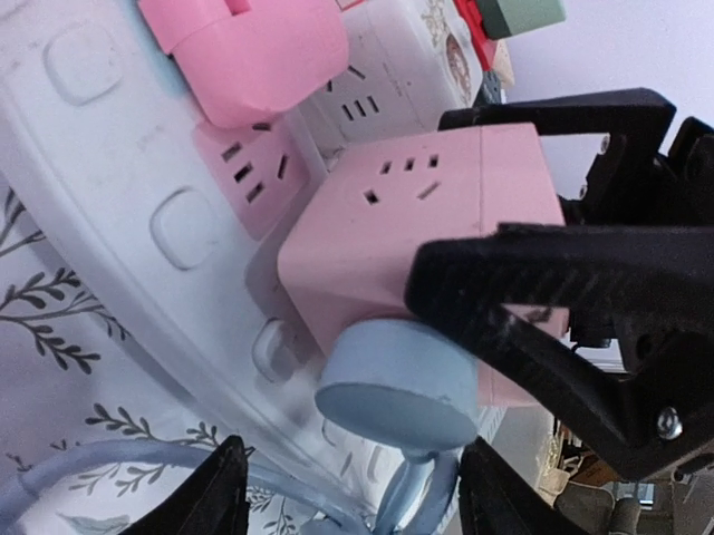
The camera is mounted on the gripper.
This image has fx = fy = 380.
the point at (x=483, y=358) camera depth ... 0.07 meters
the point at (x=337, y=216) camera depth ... 0.08 meters
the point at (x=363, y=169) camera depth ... 0.10 meters
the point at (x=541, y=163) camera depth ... 0.08 meters
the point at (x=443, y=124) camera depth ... 0.11 meters
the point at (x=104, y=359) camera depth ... 0.11 meters
